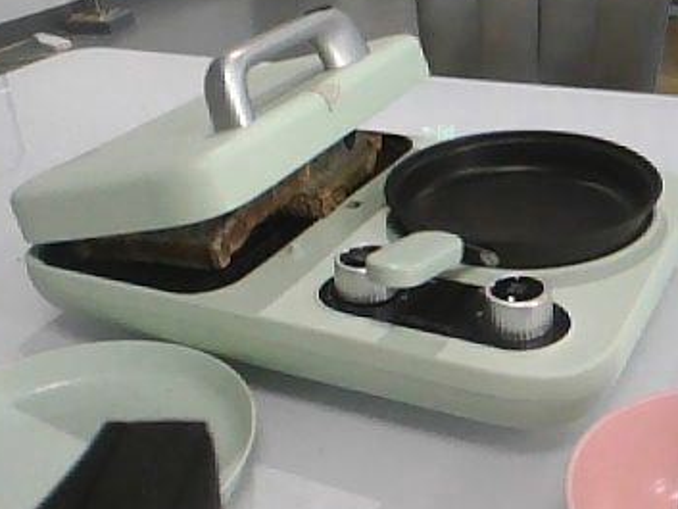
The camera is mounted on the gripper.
**Question:** Measure the straight-line distance from the spot at pixel (653, 154) to the spot at pixel (148, 377). I need it in mm. Return JSON.
**Answer:** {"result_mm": 457}

**Question:** The spot at pixel (148, 377) and the spot at pixel (2, 139): how much farther off is the second one? I need it in mm. Return JSON.
**Answer:** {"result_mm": 404}

**Question:** Is it the case that the spot at pixel (204, 342) is closer to the camera than the spot at pixel (448, 504)? Return JSON.
**Answer:** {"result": false}

